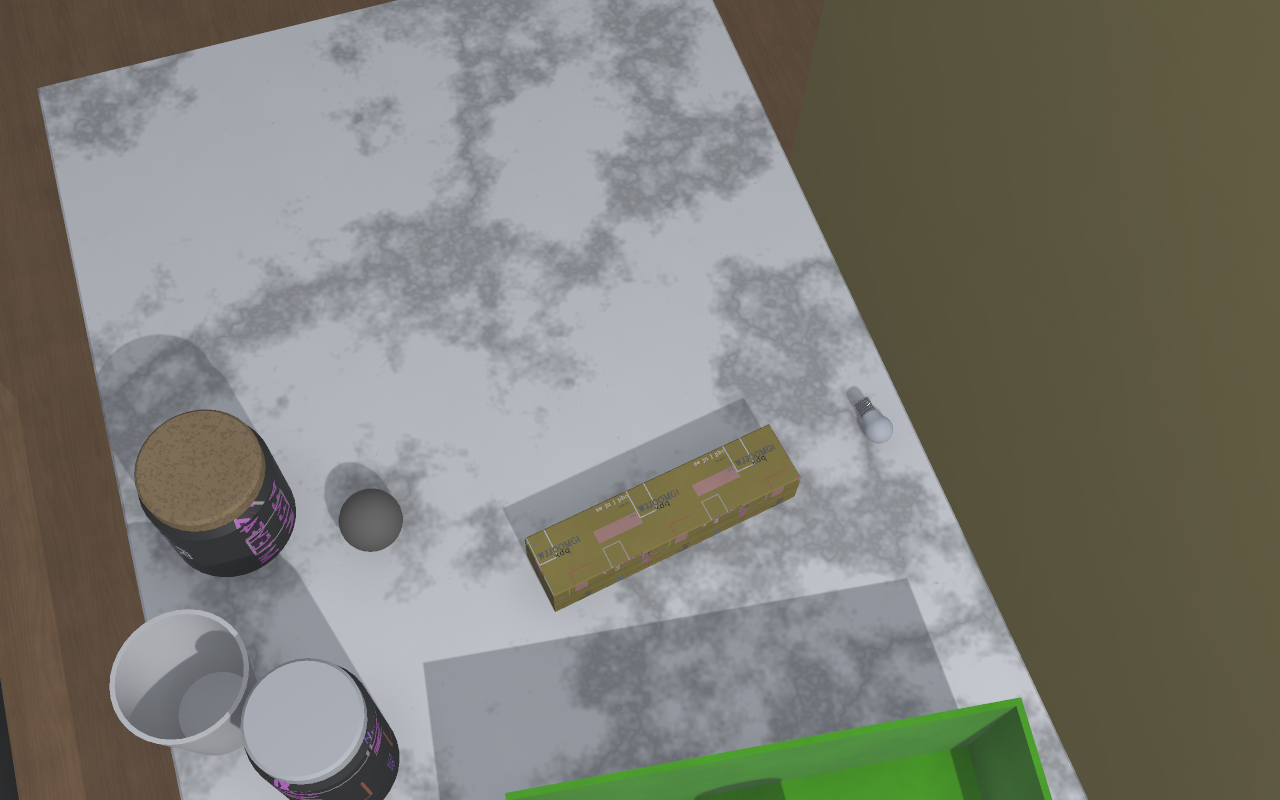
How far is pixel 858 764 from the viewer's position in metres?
0.881

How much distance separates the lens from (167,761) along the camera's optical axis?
149.7 cm

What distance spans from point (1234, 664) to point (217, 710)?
0.708m

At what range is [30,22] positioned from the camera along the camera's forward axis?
1.921m

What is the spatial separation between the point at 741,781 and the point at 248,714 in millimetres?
301

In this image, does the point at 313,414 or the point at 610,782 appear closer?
the point at 610,782

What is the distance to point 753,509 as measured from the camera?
3.114 feet

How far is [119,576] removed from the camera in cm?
158.4

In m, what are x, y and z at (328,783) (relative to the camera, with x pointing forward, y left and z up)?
(0.765, 0.173, -0.213)

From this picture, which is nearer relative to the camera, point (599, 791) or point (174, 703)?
point (599, 791)

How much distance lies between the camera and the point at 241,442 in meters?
0.870

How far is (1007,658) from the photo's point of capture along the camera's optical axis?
92.6 cm

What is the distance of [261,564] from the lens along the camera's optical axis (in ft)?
3.048

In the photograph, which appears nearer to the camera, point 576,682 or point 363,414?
point 576,682

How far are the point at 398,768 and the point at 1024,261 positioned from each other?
0.630m

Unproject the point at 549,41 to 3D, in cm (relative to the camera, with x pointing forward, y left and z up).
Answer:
(113.9, 7.5, 29.7)

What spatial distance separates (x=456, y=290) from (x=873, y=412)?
1.058 ft
